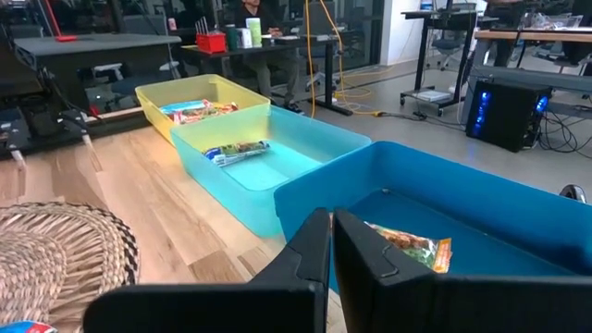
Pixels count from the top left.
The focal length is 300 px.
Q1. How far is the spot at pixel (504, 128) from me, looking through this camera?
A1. 240.5 centimetres

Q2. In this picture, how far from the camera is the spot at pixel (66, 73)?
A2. 80.9 centimetres

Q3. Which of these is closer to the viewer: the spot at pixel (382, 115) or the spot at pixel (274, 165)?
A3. the spot at pixel (274, 165)

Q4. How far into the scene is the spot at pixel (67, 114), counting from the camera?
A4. 56.0 centimetres

